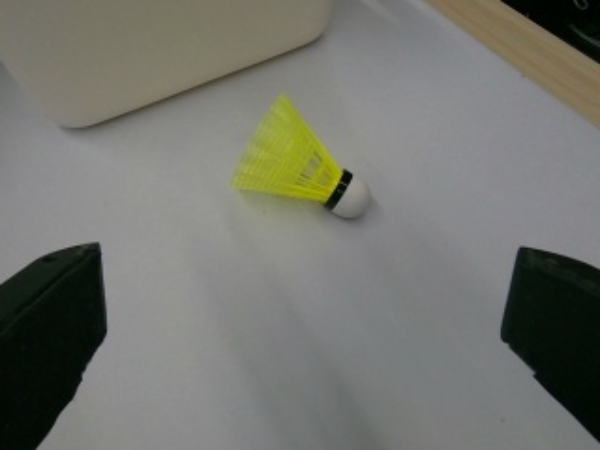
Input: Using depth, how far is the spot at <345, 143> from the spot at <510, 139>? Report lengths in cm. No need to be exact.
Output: 12cm
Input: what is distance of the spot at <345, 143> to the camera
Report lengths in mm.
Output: 295mm
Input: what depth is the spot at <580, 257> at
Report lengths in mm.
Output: 258mm
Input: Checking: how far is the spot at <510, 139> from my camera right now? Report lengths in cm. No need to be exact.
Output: 31cm
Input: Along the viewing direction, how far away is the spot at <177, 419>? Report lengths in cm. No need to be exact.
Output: 20cm
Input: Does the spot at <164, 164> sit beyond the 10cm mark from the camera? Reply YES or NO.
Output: YES
